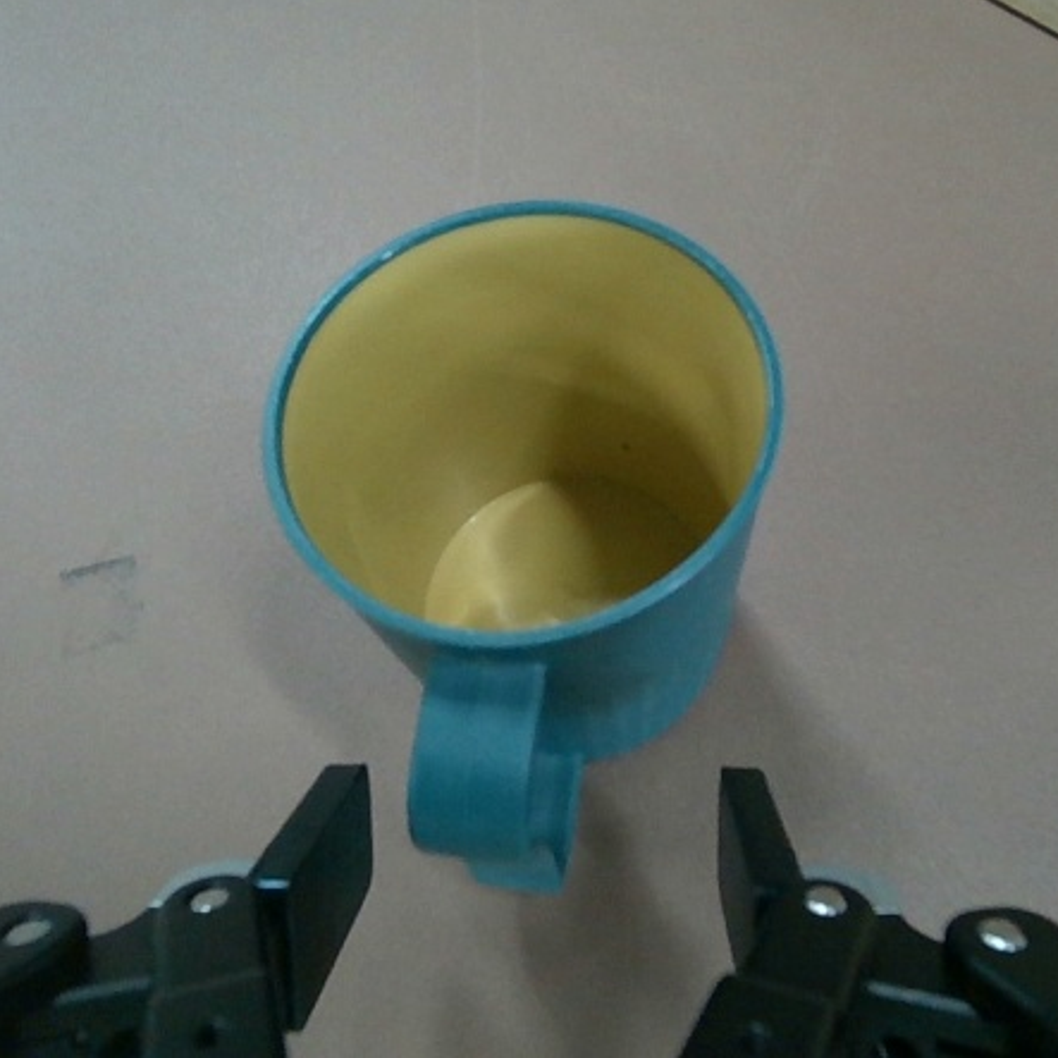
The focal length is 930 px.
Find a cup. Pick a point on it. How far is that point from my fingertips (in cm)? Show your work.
Where the fingertips would meet: pixel (541, 845), depth ≈ 16.4 cm
Cup: pixel (521, 435), depth ≈ 22.3 cm
Forward = object depth - fingertip depth = 22.3 - 16.4 = 5.9 cm
Right of the fingertips ≈ -0.8 cm
Down from the fingertips ≈ -7.6 cm
Straight-line distance = √(forward² + right² + down²) = √(5.9² + (-0.8)² + (-7.6)²) = 9.7 cm
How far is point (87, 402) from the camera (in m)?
0.271
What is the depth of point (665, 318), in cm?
17.7
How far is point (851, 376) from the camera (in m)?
0.260
